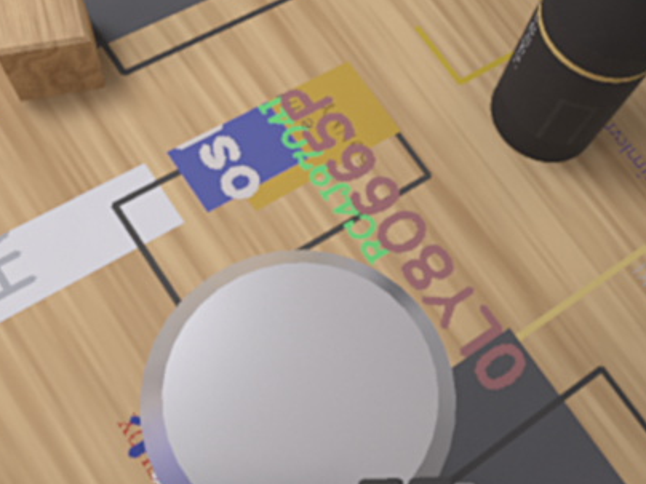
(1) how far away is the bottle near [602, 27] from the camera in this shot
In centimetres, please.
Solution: ~22.7 centimetres
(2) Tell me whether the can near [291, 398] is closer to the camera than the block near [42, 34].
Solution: yes
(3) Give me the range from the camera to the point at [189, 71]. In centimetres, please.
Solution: ~30.0 centimetres
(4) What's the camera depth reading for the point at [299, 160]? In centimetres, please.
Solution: ~29.0 centimetres
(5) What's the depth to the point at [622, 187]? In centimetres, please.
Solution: ~29.8 centimetres
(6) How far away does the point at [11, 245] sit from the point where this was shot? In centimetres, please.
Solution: ~26.8 centimetres
